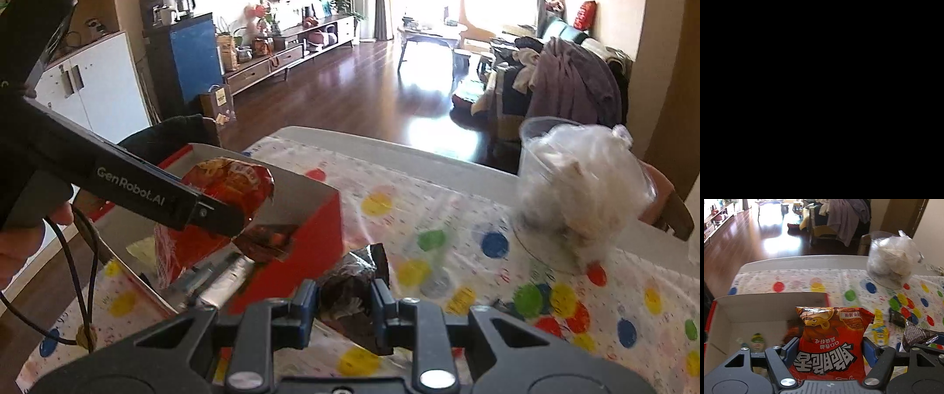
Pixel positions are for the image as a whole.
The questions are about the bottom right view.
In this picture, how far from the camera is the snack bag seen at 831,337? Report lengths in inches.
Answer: 5.3
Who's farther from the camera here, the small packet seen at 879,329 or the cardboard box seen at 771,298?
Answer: small packet
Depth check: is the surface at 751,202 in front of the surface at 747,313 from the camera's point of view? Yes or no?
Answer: No.
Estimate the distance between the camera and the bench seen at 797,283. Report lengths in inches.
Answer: 18.7
